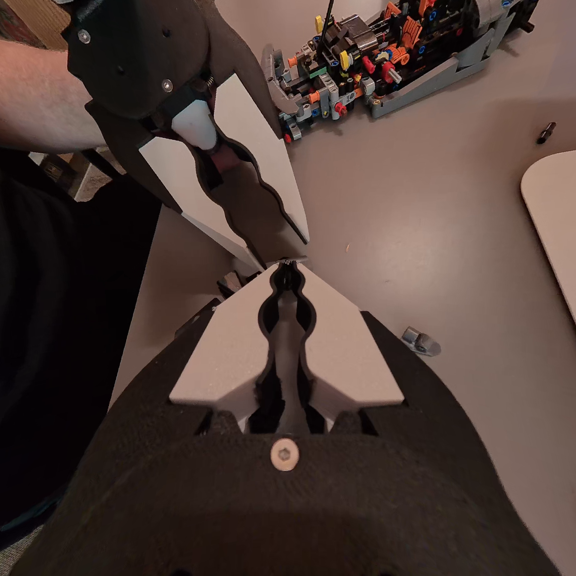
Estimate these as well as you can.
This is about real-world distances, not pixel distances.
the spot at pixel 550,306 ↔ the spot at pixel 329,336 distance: 15.1 cm
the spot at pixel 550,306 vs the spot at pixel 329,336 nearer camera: the spot at pixel 329,336
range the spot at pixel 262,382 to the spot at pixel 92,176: 217.3 cm
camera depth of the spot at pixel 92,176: 162.4 cm
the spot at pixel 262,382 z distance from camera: 6.9 cm
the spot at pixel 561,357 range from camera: 13.2 cm
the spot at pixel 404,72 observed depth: 21.9 cm
